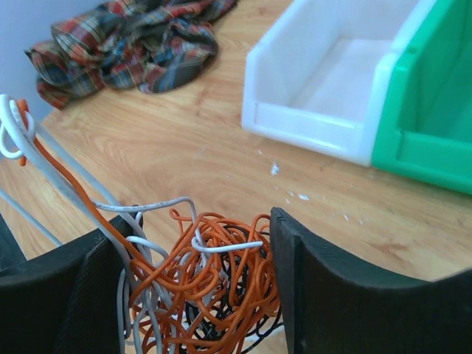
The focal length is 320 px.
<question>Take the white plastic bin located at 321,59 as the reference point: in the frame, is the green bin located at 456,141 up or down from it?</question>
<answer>down</answer>
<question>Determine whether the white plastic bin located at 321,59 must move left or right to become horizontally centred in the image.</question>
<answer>left</answer>
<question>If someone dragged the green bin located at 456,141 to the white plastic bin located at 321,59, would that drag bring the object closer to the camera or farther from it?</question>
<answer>farther</answer>
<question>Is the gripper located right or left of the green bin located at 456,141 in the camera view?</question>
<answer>left</answer>
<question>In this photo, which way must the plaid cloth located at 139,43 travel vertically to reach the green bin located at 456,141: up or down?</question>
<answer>down</answer>
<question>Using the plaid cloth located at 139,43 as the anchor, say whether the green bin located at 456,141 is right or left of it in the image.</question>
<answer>right</answer>
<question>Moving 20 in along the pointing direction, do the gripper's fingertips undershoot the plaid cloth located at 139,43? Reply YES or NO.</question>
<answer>NO.</answer>
